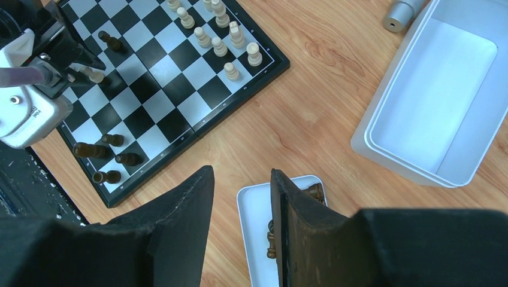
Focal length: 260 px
the board near 166,95 lateral side relative to the gripper: left
distance, fingertips to the white tray near 253,197 (meters): 0.17
the board near 166,95 ahead of fingertips along the approach axis (meters): 0.17
